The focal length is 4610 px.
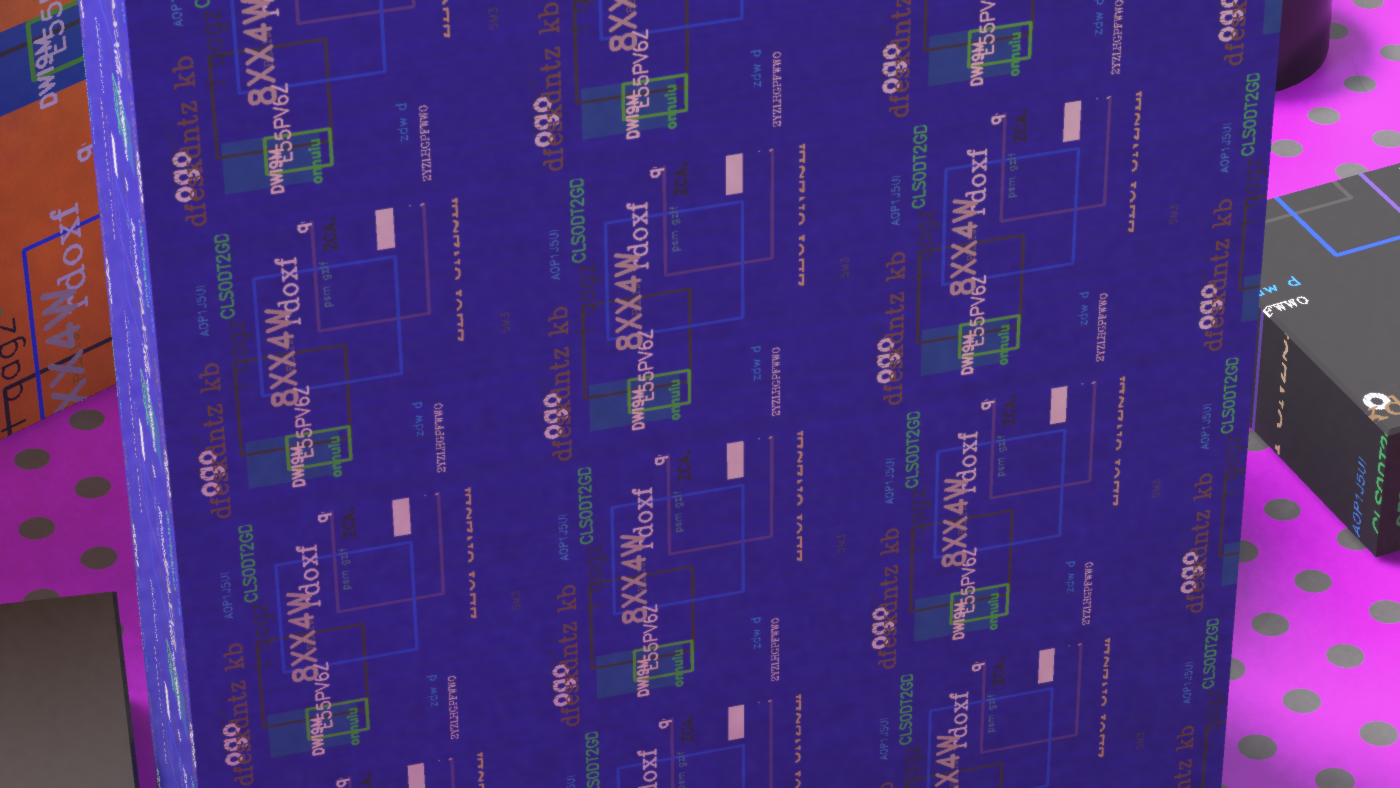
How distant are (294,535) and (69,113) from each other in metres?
0.190

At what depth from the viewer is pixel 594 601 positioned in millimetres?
702

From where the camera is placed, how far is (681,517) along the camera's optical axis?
2.286ft

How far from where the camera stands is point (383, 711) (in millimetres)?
703

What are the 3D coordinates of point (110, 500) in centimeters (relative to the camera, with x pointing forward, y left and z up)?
(85.7, 10.9, -2.0)

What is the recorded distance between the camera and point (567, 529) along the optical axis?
0.692m

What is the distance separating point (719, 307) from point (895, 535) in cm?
5.6

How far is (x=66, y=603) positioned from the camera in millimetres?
792

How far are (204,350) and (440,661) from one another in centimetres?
7.1

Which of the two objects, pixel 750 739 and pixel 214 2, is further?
pixel 750 739

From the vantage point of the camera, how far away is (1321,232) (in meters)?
0.874

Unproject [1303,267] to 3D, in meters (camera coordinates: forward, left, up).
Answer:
(0.864, -0.113, 0.024)

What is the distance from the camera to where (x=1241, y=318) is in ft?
2.310

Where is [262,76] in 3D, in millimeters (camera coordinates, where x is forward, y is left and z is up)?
(633, 60, 44)

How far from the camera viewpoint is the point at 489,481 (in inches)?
26.89

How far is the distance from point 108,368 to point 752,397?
0.229m

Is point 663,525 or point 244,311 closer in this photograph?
point 244,311

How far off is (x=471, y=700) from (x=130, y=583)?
0.484ft

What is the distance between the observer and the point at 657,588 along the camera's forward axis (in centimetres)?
70.3
